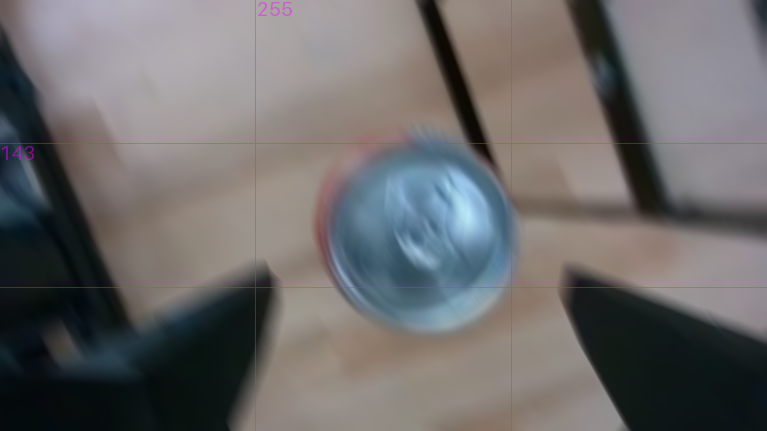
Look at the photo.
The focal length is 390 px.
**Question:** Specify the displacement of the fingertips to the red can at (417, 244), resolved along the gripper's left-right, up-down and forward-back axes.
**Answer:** 0.1 inches left / 0.4 inches up / 0.2 inches forward

